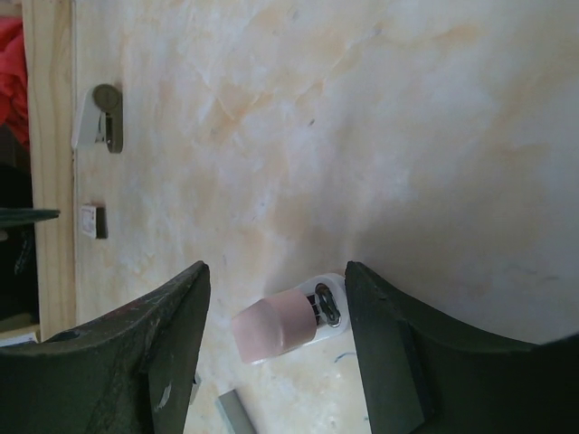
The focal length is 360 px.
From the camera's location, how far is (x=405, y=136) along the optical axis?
0.130 meters

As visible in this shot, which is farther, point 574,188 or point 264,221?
point 264,221

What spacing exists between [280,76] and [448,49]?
3.31 inches

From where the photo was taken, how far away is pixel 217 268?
0.782 feet

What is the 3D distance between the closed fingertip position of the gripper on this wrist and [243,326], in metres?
0.033

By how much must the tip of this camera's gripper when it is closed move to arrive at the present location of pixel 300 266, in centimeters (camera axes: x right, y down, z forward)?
(0.9, 0.3, 2.9)

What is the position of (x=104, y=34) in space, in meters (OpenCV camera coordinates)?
(-0.193, -0.193, 0.365)

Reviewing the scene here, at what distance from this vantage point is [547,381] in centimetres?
4.2

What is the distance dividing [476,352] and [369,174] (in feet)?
0.324

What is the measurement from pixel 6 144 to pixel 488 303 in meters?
0.754

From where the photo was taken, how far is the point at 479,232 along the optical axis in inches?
4.49

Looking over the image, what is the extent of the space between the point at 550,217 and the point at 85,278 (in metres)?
0.580

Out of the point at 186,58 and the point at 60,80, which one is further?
the point at 60,80

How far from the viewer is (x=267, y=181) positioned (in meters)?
0.192

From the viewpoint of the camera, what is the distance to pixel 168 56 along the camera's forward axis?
26.4cm

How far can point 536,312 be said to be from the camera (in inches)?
4.11

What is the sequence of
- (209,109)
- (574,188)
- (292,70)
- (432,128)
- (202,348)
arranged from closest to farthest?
(574,188) → (432,128) → (292,70) → (209,109) → (202,348)

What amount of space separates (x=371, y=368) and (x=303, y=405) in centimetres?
9.4

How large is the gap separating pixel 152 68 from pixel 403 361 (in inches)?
11.54

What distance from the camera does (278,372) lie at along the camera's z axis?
0.200 meters

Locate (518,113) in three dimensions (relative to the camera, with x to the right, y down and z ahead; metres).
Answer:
(0.067, -0.031, 0.103)

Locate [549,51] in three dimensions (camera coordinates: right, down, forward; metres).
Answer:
(0.072, -0.046, 0.096)

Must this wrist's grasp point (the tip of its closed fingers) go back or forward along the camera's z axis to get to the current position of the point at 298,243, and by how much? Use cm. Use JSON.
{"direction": "forward", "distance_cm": 2.8}

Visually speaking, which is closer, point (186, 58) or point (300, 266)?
point (300, 266)

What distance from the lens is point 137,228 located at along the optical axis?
0.344m

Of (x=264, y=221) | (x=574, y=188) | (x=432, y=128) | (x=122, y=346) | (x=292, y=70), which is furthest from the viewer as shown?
(x=264, y=221)

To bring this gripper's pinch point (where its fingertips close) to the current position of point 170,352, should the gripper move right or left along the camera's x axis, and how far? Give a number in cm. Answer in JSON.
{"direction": "left", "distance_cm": 2.8}
